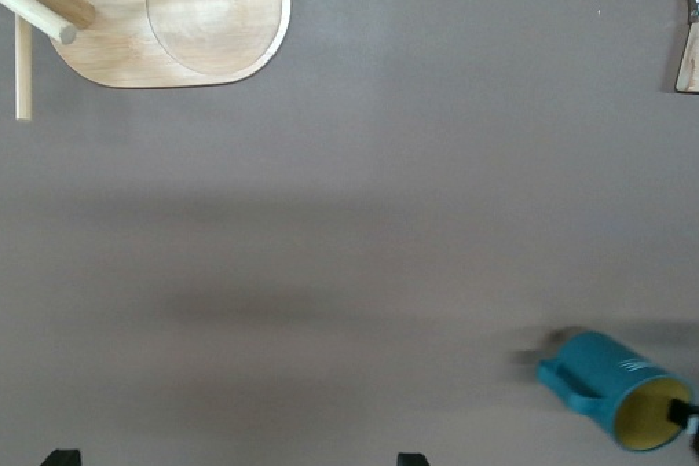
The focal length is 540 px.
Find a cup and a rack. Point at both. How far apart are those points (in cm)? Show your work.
Cup: at (615, 384), depth: about 46.5 cm
Rack: at (176, 6), depth: about 46.7 cm
Gap across the image: about 51.0 cm
Depth gap = 46.7 - 46.5 = 0.2 cm
Straight-line distance = sqrt(gap across the image^2 + depth gap^2) = sqrt(51.0^2 + 0.2^2) = 51.0 cm
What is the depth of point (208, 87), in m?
0.493
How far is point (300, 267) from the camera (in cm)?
54.7
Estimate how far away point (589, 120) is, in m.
0.514
